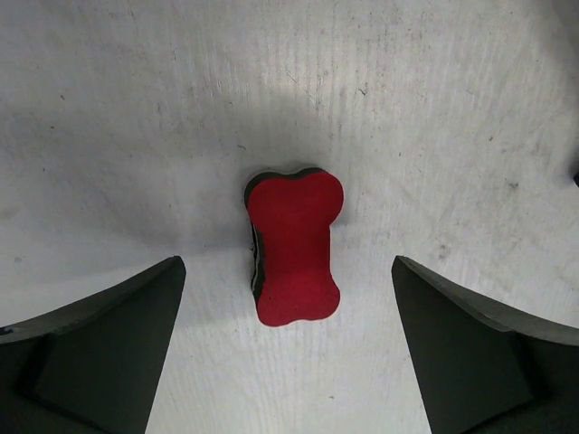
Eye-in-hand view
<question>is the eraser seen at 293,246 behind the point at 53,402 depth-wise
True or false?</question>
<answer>True</answer>
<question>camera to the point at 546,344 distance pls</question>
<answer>Maybe 6.1cm.</answer>
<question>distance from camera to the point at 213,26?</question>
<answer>It's 12.5cm away.</answer>
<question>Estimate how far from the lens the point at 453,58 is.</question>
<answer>Its depth is about 14.8cm.</answer>
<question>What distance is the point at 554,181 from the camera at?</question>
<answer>I'd say 18.8cm.</answer>
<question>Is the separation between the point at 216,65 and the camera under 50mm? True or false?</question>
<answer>False</answer>
